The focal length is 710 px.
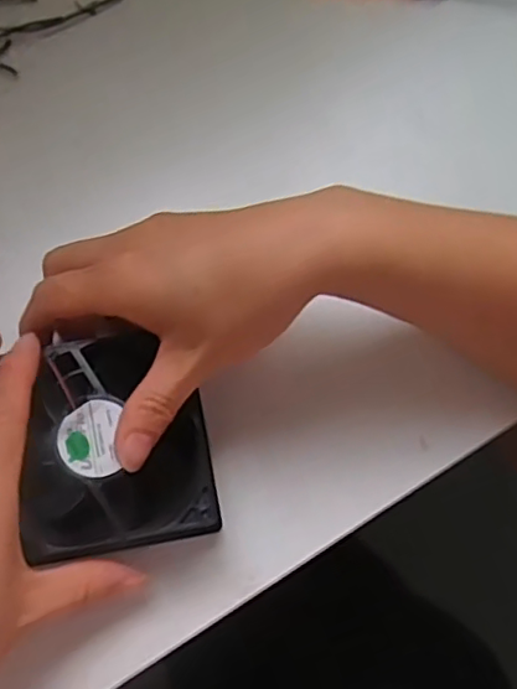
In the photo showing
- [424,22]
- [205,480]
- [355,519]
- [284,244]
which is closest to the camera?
[284,244]

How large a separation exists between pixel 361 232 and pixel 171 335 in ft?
0.284

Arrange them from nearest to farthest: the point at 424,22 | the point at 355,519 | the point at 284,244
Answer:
the point at 284,244, the point at 355,519, the point at 424,22

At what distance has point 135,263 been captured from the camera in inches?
11.42

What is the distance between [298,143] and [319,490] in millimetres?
238

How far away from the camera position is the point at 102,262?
0.299 m

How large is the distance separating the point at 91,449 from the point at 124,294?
7.0 cm

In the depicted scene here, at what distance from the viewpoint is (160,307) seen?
28.8 centimetres

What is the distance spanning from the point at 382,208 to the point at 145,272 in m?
0.100

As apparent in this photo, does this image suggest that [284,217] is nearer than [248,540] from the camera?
Yes

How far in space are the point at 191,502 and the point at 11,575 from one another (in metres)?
0.079

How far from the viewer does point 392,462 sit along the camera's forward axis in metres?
0.345

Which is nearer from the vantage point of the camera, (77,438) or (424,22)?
(77,438)

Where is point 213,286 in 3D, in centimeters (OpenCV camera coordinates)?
(-1.8, -2.2, 27.8)

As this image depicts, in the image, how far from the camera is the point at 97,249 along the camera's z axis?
30.6 cm

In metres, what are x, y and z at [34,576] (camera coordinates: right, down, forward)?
(-0.092, 0.095, 0.280)

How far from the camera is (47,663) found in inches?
12.18

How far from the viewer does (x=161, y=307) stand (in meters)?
0.288

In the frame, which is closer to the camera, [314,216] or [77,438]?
[314,216]

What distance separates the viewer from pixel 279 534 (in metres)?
0.332

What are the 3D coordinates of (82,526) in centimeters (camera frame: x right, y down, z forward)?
(-7.6, 7.9, 29.8)

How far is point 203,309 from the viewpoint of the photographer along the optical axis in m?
0.282

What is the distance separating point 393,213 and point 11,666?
257mm
